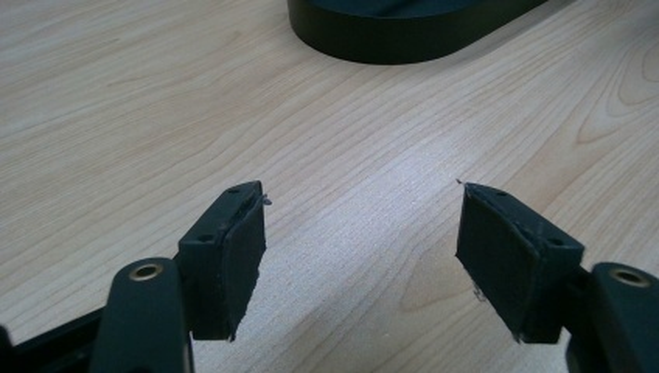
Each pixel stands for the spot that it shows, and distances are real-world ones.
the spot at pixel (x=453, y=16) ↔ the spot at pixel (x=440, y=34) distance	12mm
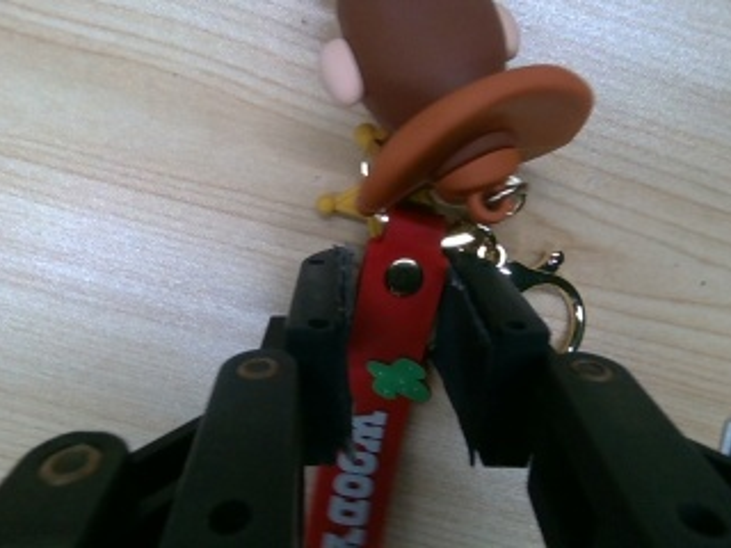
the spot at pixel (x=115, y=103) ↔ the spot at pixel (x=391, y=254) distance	68mm
